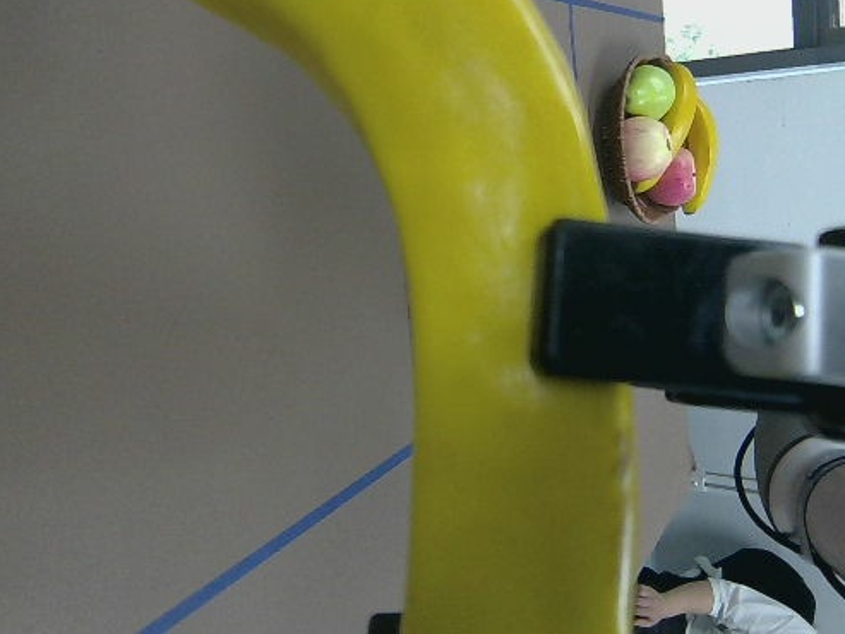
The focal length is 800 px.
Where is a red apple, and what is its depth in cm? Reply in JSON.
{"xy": [676, 187], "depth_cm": 108.2}
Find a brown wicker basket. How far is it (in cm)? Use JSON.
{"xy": [611, 112], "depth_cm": 102.5}
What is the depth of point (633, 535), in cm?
11.6
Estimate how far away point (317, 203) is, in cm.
56.2
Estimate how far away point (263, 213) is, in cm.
51.6
